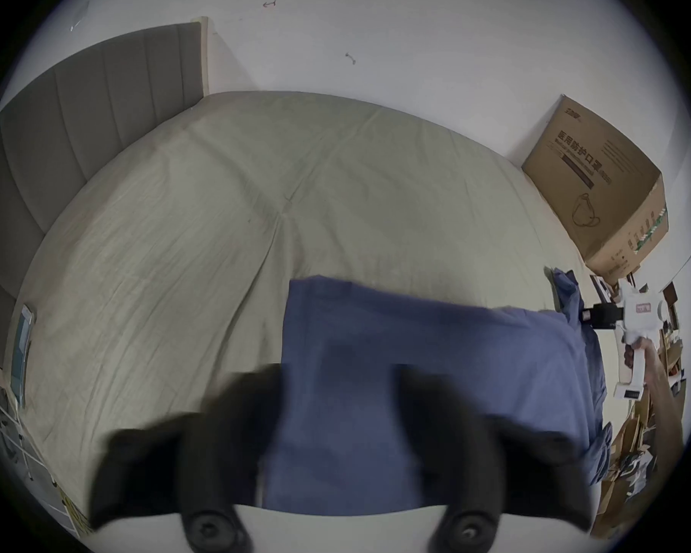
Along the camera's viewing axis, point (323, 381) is 15.1 centimeters out.
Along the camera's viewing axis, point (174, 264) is 17.6 centimeters out.
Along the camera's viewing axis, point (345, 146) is 36.5 centimeters out.
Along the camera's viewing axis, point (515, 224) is 36.4 centimeters out.
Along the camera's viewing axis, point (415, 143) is 45.7 centimeters out.
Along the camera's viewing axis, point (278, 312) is 17.7 centimeters out.
